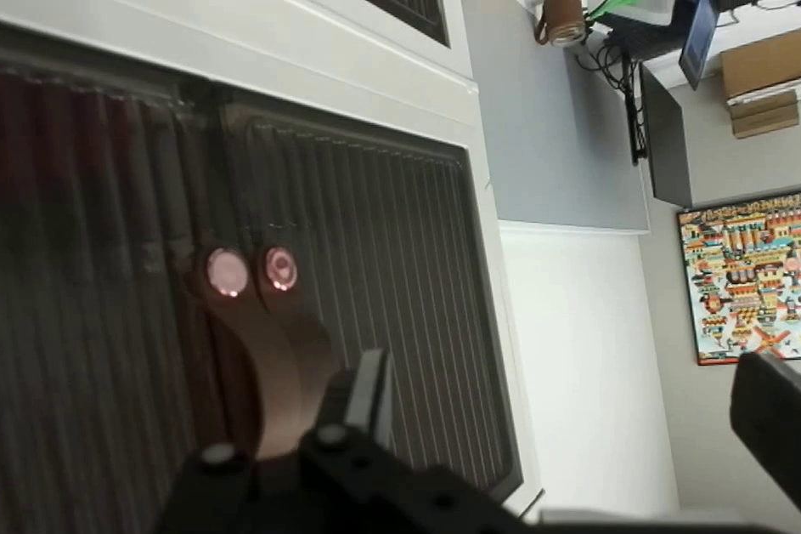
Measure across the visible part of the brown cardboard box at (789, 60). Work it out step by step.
Physical size: about 15.2 cm
Edge pixels: (782, 35), (795, 79)
Size in pixels = sqrt((795 - 782)^2 + (79 - 35)^2) = 46 px
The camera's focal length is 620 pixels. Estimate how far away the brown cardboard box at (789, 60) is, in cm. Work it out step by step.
Distance = focal length * physical size / size in pixels = 620 * 15.2 / 46 = 204.9 cm
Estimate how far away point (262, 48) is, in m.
0.244
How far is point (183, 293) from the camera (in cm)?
19.8
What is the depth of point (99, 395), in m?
0.173
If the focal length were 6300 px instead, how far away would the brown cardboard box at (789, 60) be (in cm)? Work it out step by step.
Distance = focal length * physical size / size in pixels = 6300 * 15.2 / 46 = 2081.7 cm
